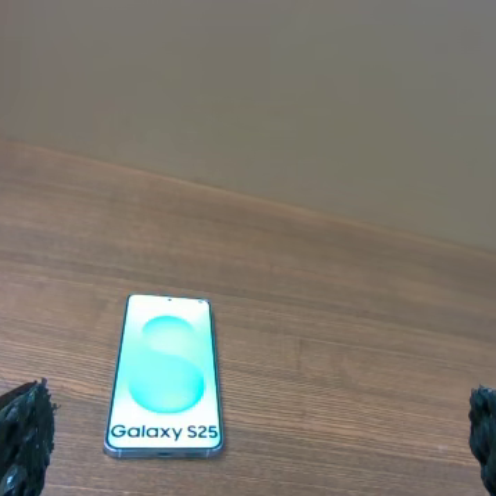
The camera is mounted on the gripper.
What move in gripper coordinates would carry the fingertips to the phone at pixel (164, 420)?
left 0.065 meters, down 0.143 meters, forward 0.131 meters

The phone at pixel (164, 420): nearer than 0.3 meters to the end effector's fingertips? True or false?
true

